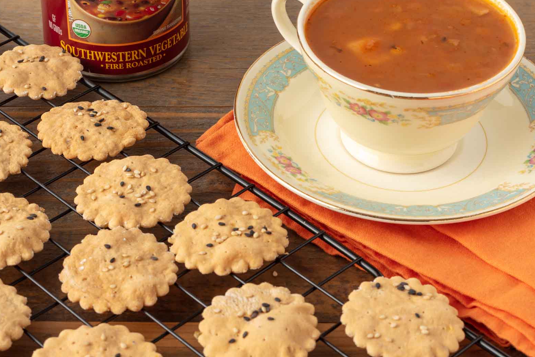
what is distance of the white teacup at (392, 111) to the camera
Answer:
Somewhere near 58.4 cm.
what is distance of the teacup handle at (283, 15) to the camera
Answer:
Somewhere near 63.9 cm.
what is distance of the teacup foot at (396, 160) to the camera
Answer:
Somewhere near 62.4 cm.
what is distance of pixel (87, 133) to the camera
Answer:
Somewhere near 63.5 cm.
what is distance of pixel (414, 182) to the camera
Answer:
Somewhere near 62.2 cm.
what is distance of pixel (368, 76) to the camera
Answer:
Somewhere near 58.9 cm.
